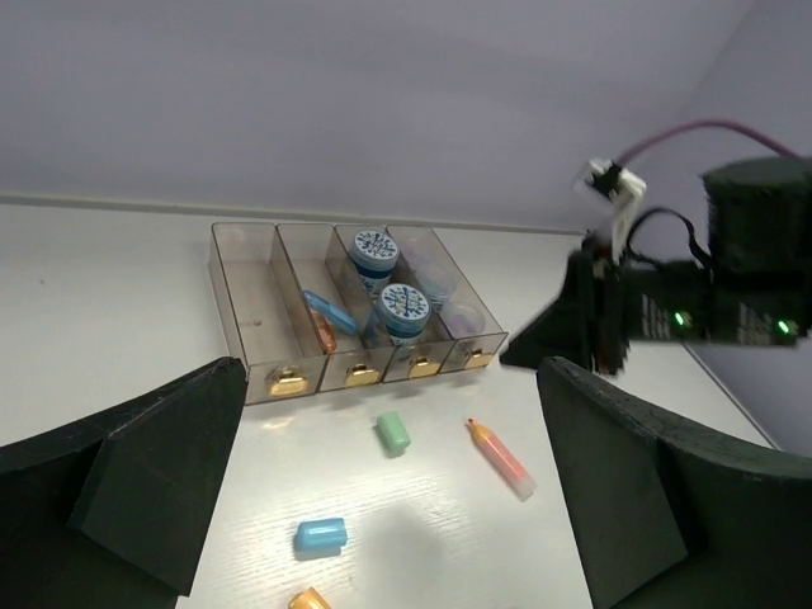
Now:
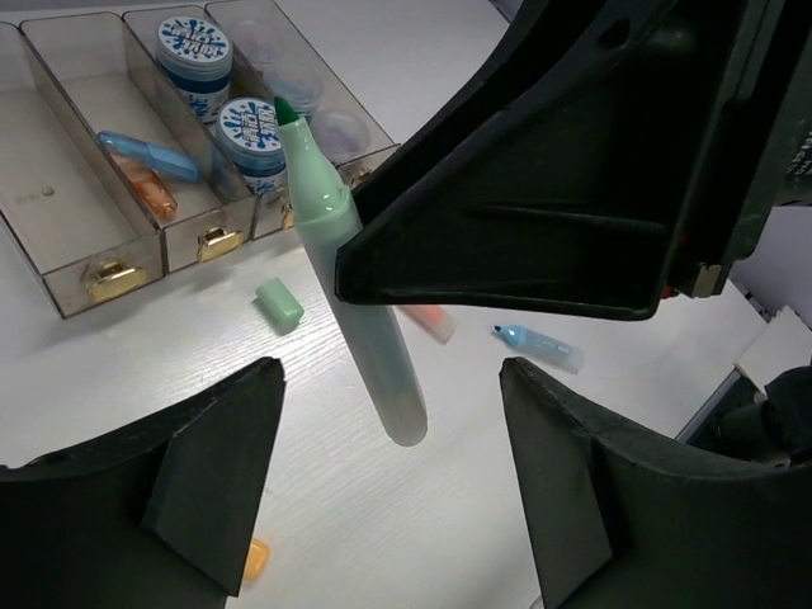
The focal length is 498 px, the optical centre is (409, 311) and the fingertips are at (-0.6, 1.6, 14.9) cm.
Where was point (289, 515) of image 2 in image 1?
[364, 602]
